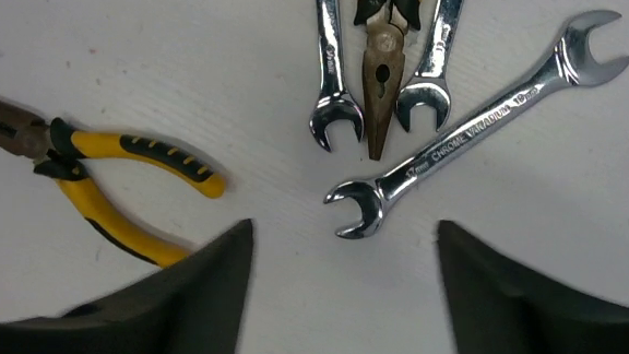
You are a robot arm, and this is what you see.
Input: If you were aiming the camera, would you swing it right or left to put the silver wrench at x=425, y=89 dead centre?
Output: right
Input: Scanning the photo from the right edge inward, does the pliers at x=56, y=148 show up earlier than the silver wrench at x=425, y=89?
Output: no
